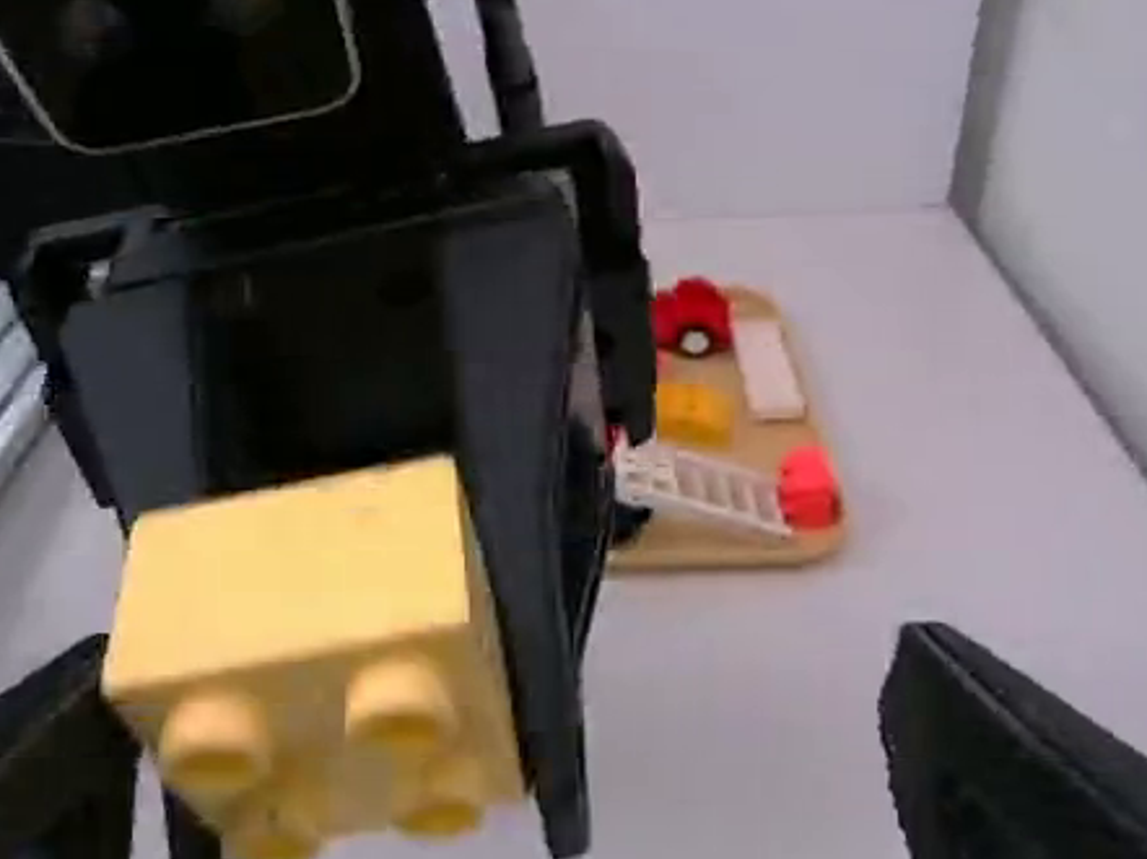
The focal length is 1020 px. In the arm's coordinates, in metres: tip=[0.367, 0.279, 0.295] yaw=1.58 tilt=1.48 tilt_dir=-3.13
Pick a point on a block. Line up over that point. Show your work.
Block: pixel (307, 670)
Where the gripper would land: (521, 686)
Gap right in the image ≈ -0.018 m
Gap up in the image ≈ -0.006 m
Image right, in the arm's axes = (cos(yaw), sin(yaw)) = (cos(1.58), sin(1.58)) = (-0.009, 1.000)
Image up, in the arm's axes = (-sin(yaw), cos(yaw)) = (-1.000, -0.009)
Move = gap right * image right + gap up * image up = -0.018 * (-0.009, 1.000) + (-0.006) * (-1.000, -0.009) = (0.006, -0.018) m
Target = tip + move = (0.367, 0.279) + (0.006, -0.018) = (0.373, 0.261) m
Distance to move = sqrt(0.006^2 + (-0.018)^2) = 0.019 m
Lined up to begin with (within 0.02 m)? 0.019 < 0.02, so yes
